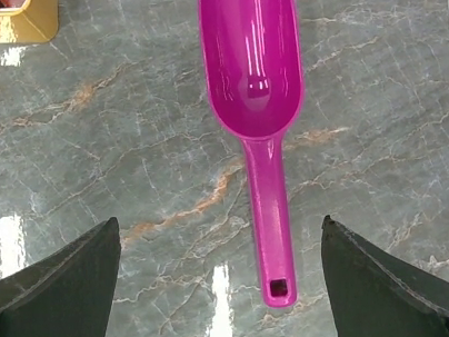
In this wrist-cam shot, is the gold tin @ 33,23 right of the fingers? no
How far should you strafe to line up with the magenta plastic scoop @ 246,3 (millimetres)? 15 mm right
Would a 70 mm advance of the TCP along its approach vector fall short of the magenta plastic scoop @ 246,3? yes
Please estimate how far the gold tin @ 33,23 lies ahead of the gripper tips along its pointing axis. In millimetres, please. 160 mm
